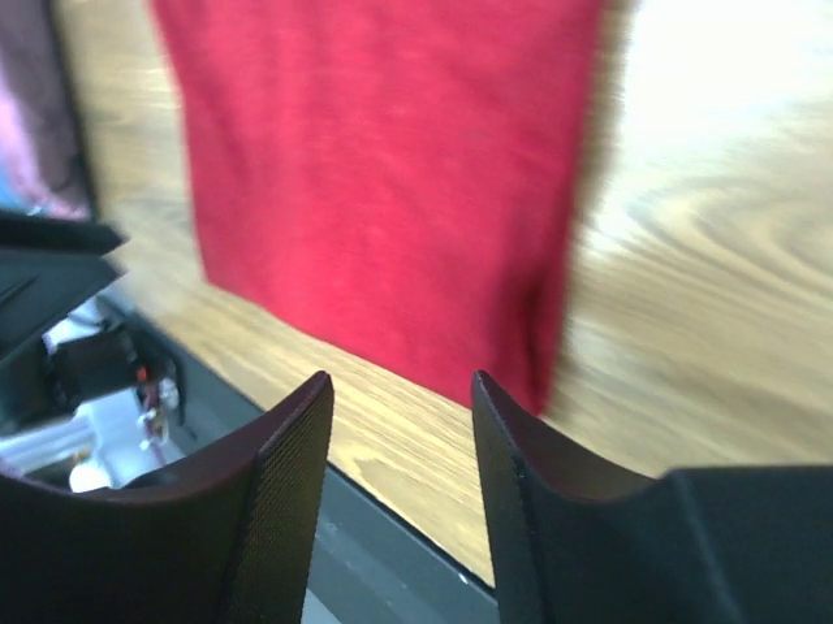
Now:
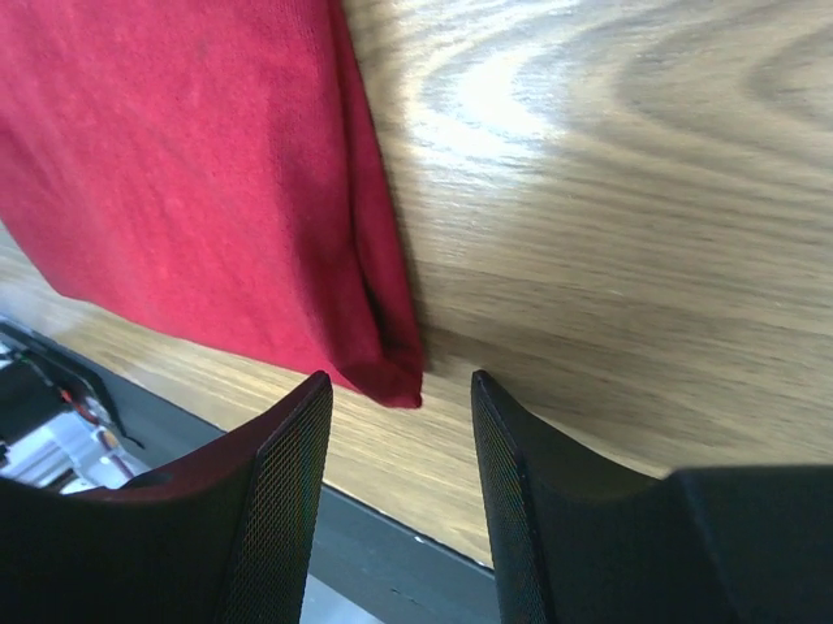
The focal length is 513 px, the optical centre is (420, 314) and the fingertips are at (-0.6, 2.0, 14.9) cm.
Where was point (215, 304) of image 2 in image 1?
[376, 319]
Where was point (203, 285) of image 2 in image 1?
[373, 301]
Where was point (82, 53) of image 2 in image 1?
[357, 115]
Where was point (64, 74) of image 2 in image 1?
[330, 123]
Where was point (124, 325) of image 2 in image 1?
[244, 321]
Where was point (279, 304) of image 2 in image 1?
[443, 330]
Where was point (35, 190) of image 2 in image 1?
[234, 194]
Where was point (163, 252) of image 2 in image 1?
[347, 268]
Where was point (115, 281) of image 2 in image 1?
[273, 281]
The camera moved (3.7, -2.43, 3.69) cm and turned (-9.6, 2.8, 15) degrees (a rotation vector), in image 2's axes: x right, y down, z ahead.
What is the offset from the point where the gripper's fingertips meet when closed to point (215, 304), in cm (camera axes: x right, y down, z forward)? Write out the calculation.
Same point in image 1: (376, 319)
Lens distortion: small
Without the rotation = (376, 319) rotated by (9.6, -2.8, -15) degrees = (342, 248)
Disparity in x = 342 − 215 = 127 px
Pixels from centre = 342 − 420 = -78 px
Depth = (focal length × move right − pixels from centre × move ahead) / disparity = (513 × 3.7 − (-78) × 3.69) / 127 = (1898.1 − (-287.82)) / 127 = 2185.92 / 127 = 17.2 cm
Right of the camera = (x − centre x) × depth / focal length = (215 − 420) × 17.2 / 513 = -6.9 cm
Down from the camera = (y − centre y) × depth / focal length = (304 − 314) × 17.2 / 513 = -0.3 cm
From the fingertips = (right, down, depth) − fingertips = (-6.9, -0.3, 17.2) − (-0.6, 2.0, 14.9) = (-6.3, -2.3, 2.3) cm
Would closing now pinch that exact spot? no
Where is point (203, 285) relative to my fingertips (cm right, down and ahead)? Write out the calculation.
Same point in image 1: (373, 301)
Lens distortion: small
Without the rotation = (373, 301) rotated by (9.6, -2.8, -15) degrees = (334, 231)
Disparity in x = 334 − 203 = 131 px
Pixels from centre = 334 − 420 = -86 px
Depth = (focal length × move right − pixels from centre × move ahead) / disparity = (513 × 3.7 − (-86) × 3.69) / 131 = (1898.1 − (-317.34)) / 131 = 2215.44 / 131 = 16.9 cm
Right of the camera = (x − centre x) × depth / focal length = (203 − 420) × 16.9 / 513 = -7.1 cm
Down from the camera = (y − centre y) × depth / focal length = (285 − 314) × 16.9 / 513 = -1.0 cm
From the fingertips = (right, down, depth) − fingertips = (-7.1, -1.0, 16.9) − (-0.6, 2.0, 14.9) = (-6.5, -3.0, 2.0) cm
Would closing now pinch that exact spot? no
